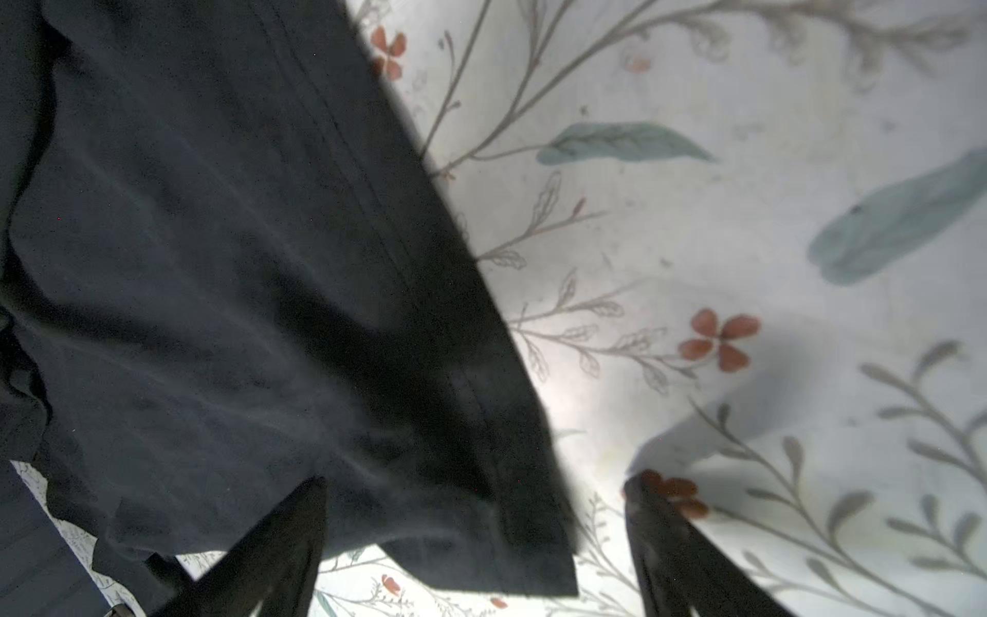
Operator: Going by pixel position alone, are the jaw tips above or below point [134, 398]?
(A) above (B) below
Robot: (B)
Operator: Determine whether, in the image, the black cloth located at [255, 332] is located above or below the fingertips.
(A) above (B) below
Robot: (A)
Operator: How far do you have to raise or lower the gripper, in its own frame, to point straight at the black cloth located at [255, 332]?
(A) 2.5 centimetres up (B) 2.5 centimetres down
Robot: (A)
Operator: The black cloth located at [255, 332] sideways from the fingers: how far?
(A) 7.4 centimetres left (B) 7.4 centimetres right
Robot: (A)
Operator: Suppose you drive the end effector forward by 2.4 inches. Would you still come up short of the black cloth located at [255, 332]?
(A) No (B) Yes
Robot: (A)
